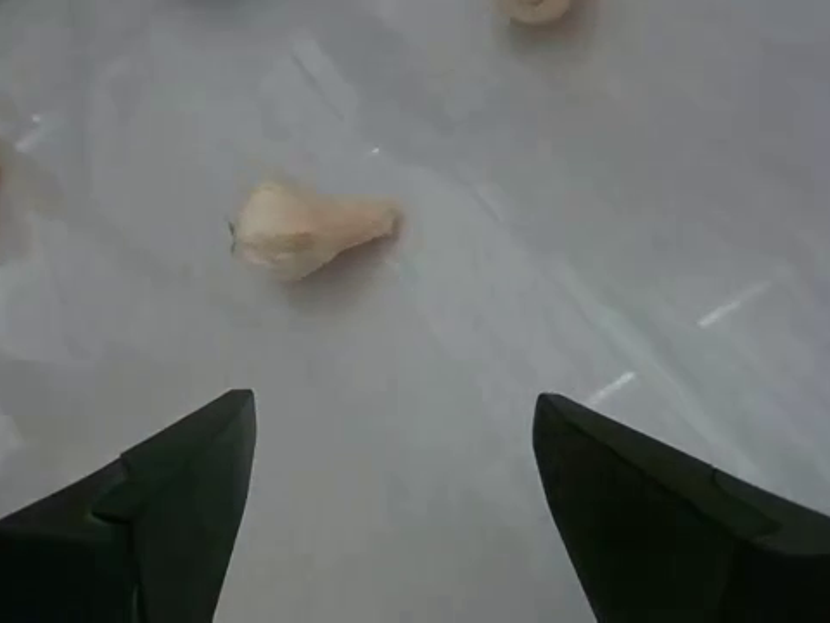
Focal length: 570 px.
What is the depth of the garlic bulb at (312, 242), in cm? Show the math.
True size ≈ 3.1 cm
Opposite edges: (307, 274), (320, 196)
Apparent size = sqrt((320 - 307)^2 + (274 - 196)^2) = 79 px
Distance = focal length * true size / apparent size = 570 * 3.1 / 79 = 22.4 cm
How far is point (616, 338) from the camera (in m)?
0.187
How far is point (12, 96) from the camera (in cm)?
40.5
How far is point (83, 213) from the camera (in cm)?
32.4
